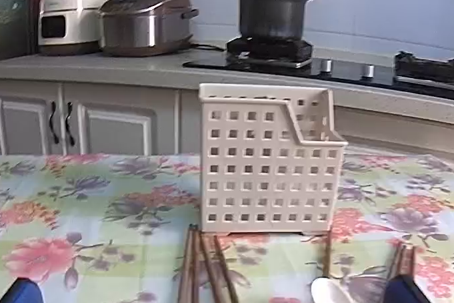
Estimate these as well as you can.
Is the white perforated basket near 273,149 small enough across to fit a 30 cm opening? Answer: yes
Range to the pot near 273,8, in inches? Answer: roughly 40.9 in
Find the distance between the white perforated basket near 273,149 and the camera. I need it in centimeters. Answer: roughly 40.0 cm
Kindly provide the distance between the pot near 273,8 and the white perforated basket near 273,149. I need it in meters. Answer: roughly 0.764 m
